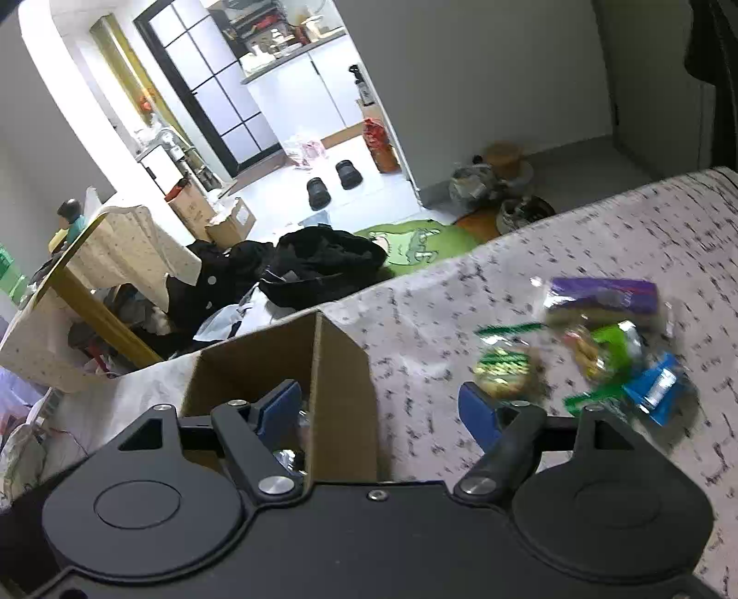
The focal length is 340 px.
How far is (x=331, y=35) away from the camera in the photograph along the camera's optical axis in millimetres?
1677

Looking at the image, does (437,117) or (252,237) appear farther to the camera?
(252,237)

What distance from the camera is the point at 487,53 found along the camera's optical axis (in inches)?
35.09

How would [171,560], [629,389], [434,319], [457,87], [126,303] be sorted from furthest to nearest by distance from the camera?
1. [126,303]
2. [457,87]
3. [434,319]
4. [629,389]
5. [171,560]

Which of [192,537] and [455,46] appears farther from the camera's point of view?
[455,46]

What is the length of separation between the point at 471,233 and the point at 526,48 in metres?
0.720

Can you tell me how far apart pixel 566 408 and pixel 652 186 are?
321 millimetres

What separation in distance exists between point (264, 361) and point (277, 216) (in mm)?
1642

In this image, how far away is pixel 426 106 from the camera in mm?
1040

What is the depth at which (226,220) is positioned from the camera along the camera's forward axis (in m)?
1.637

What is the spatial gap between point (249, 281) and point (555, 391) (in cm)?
128.1

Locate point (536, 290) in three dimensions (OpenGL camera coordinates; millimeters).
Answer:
(152, 12, -308)

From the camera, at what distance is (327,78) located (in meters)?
1.896

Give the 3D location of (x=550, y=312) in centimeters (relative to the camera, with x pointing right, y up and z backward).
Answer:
(14.6, -0.7, -26.7)

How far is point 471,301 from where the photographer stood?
0.337 m

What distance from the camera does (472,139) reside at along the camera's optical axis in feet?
3.708

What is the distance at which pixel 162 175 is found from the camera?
2102 mm

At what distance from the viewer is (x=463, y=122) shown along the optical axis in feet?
3.554

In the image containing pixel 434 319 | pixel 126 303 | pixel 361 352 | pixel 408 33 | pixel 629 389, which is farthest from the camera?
pixel 126 303

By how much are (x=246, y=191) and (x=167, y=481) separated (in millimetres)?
2690

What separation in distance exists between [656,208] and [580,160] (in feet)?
3.486

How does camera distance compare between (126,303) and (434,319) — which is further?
(126,303)

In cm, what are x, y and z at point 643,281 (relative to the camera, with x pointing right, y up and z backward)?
(22.7, 1.9, -23.2)
